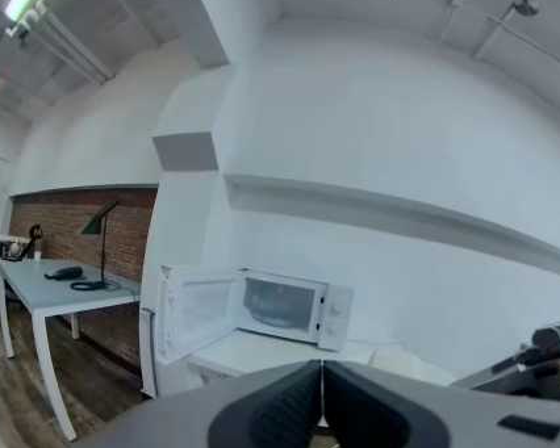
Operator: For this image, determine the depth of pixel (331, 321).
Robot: 0.616 meters.
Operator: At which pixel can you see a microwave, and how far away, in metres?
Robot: (287, 308), 0.727 meters
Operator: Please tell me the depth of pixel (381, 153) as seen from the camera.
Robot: 0.916 meters.
